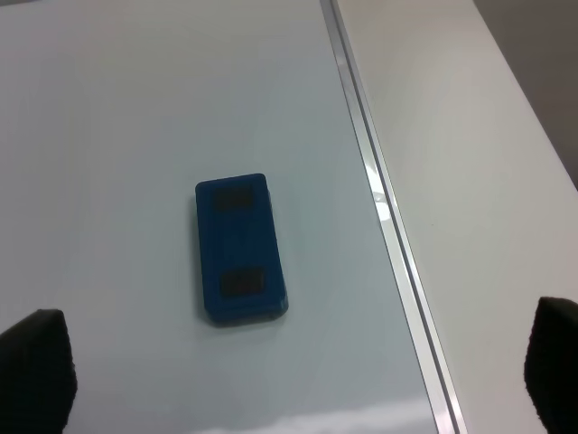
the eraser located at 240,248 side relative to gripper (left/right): left
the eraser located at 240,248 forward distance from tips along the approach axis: 10 inches
